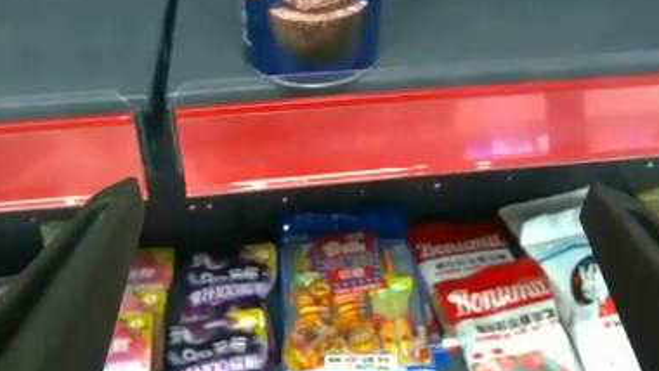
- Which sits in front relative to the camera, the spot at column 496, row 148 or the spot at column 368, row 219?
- The spot at column 496, row 148.
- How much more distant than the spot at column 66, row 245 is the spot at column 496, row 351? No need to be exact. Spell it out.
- Five hundred millimetres.
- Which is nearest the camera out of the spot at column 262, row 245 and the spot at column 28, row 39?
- The spot at column 28, row 39.
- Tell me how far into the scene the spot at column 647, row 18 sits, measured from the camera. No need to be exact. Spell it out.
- Three hundred ten millimetres.
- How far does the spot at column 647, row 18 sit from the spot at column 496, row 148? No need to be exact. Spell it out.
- One hundred nineteen millimetres.
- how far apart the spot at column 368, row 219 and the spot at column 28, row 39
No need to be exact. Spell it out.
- Four hundred seventy-eight millimetres.
